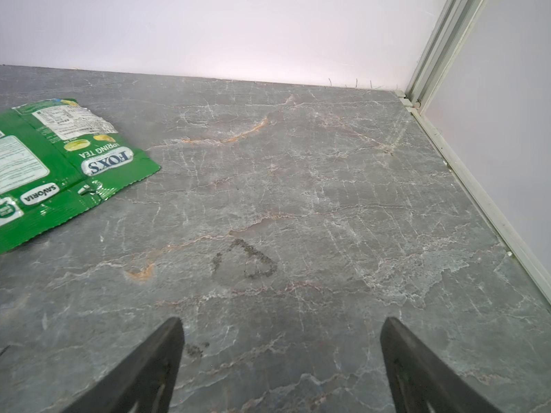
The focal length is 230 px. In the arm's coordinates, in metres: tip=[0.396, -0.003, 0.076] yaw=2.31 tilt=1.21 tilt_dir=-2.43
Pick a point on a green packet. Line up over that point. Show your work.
Green packet: at (40, 159)
Where the gripper would land: (273, 363)
Error right in the image ≈ -0.194 m
Error up in the image ≈ 0.127 m
Image right, in the arm's axes = (cos(yaw), sin(yaw)) = (cos(2.31), sin(2.31)) = (-0.674, 0.739)
Image up, in the arm's axes = (-sin(yaw), cos(yaw)) = (-0.739, -0.674)
Move = error right × image right + error up × image up = -0.194 × (-0.674, 0.739) + 0.127 × (-0.739, -0.674) = (0.037, -0.229) m
Target = tip + move = (0.396, -0.003) + (0.037, -0.229) = (0.433, -0.232) m
Length of the move = √(0.037² + (-0.229)²) = 0.232 m
Lined up before moving (within 0.02 m)? 0.232 ≥ 0.02, so no
